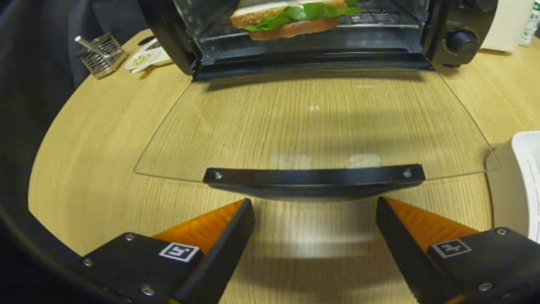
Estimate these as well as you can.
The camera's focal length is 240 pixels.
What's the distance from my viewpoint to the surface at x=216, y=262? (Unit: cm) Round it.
About 9 centimetres.
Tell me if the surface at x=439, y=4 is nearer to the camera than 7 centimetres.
no
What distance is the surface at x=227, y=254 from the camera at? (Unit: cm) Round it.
11 centimetres from the camera.
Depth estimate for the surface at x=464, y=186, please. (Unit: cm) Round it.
The camera is 15 centimetres from the surface at x=464, y=186.
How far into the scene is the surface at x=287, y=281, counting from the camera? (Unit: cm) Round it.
Somewhere near 15 centimetres.
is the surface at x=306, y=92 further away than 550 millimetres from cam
no
